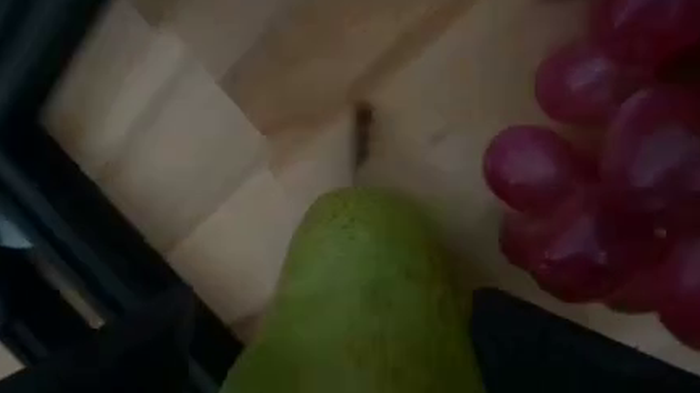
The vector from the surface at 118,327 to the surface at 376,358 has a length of 0.044 m.
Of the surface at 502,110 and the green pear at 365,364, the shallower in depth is the green pear at 365,364.
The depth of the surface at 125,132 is 0.156 m.
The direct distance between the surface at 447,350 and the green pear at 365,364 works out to 0.018 m.
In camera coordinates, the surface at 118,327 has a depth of 0.080 m.
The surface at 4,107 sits 0.149 m from the camera.
